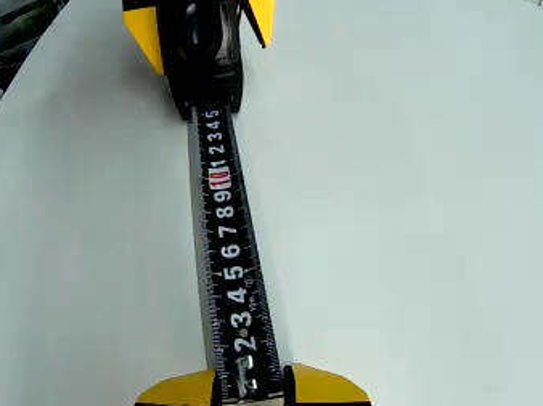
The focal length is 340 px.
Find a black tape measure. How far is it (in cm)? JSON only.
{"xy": [248, 369], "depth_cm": 10.8}
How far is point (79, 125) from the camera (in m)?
0.21
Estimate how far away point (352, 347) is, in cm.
12.9
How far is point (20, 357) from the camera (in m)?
0.13
